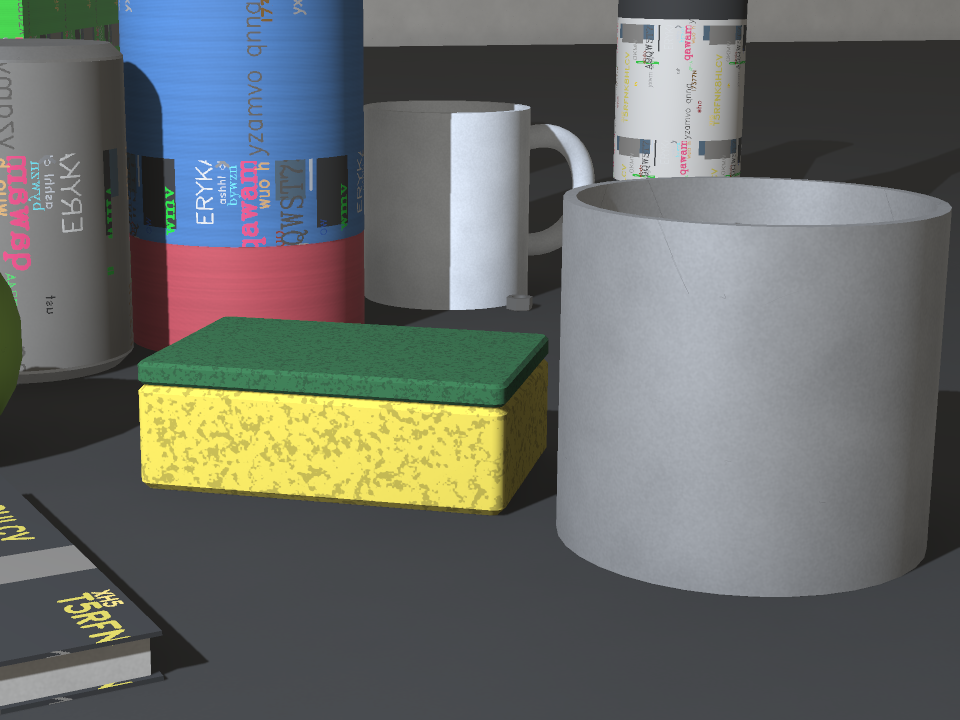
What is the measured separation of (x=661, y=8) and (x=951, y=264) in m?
0.191

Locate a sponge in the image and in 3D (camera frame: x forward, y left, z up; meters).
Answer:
[346, 413], at (0.426, 0.034, -0.014)

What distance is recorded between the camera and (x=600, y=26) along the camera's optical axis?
11.015 ft

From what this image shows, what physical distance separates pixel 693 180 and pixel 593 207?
2.60 inches

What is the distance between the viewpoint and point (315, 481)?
1.416 ft

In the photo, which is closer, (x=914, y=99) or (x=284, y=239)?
(x=284, y=239)

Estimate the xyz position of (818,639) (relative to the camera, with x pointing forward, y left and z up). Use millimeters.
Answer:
(348, -70, -58)

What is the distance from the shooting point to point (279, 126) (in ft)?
1.902

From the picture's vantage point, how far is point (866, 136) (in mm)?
1457

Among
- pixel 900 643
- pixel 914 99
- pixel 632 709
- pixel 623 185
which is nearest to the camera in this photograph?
pixel 632 709

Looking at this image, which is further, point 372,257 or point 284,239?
point 372,257

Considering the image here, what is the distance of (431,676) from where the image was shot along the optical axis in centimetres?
32.8

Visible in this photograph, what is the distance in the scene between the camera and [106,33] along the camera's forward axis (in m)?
0.775

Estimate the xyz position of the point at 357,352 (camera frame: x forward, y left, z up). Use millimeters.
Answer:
(450, 33, 2)

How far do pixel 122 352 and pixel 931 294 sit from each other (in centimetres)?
30.2

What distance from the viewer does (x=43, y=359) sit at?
0.552 metres

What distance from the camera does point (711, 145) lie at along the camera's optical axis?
0.769 m

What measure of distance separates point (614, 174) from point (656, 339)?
438 mm
